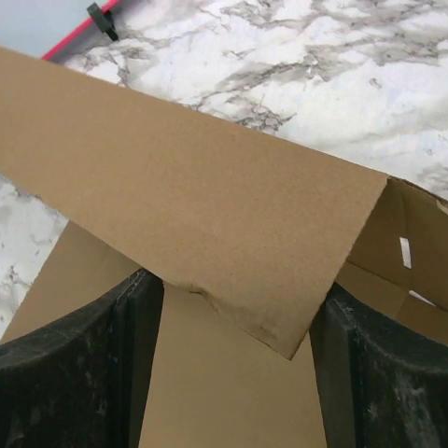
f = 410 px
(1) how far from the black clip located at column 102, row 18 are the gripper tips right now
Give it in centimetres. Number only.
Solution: 42.3
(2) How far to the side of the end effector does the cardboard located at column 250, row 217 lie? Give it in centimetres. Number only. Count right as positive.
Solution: 0.7
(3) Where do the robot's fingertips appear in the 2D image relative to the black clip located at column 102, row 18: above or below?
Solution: below
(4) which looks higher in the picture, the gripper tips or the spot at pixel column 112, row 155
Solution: the spot at pixel column 112, row 155
